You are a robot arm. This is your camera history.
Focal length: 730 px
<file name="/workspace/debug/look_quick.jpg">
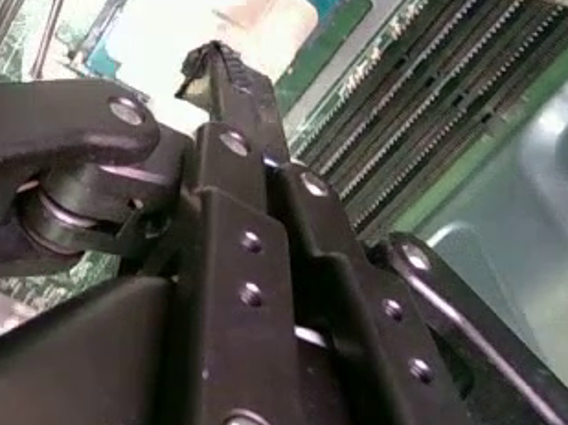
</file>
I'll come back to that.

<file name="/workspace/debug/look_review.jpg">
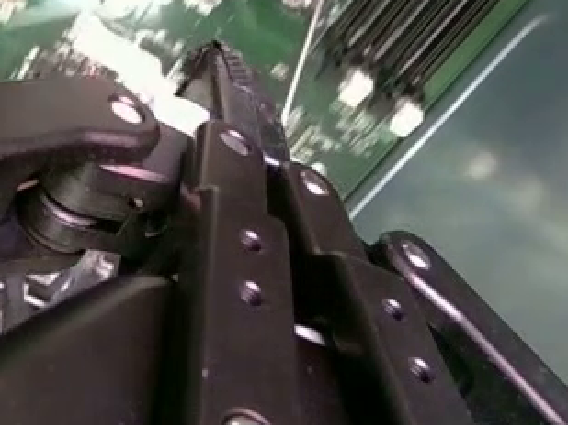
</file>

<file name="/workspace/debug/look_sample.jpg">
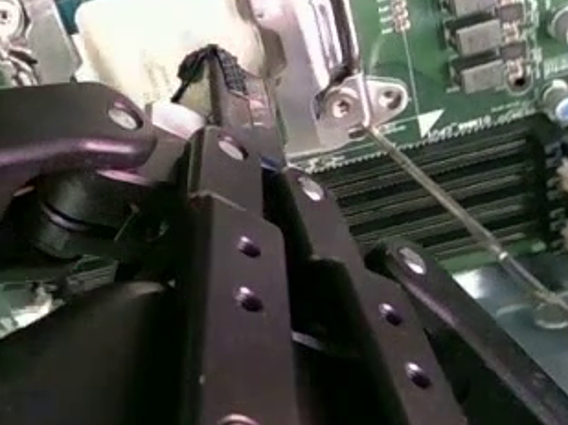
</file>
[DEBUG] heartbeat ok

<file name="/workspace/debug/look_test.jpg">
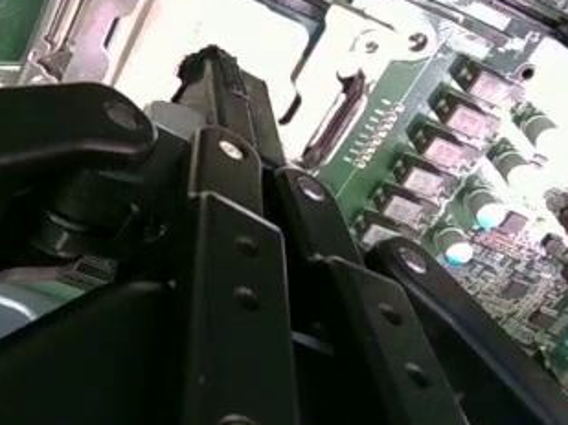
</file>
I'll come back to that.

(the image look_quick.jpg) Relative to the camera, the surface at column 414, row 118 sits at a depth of 21 centimetres.
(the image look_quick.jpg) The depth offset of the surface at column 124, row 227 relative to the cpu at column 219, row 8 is -6 centimetres.
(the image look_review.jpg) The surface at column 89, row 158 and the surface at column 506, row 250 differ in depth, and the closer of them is the surface at column 89, row 158.
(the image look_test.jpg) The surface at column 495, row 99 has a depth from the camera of 20 centimetres.
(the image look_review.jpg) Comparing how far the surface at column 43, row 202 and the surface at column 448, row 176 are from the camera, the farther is the surface at column 448, row 176.
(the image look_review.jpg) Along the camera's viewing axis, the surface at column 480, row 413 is 12 centimetres out.
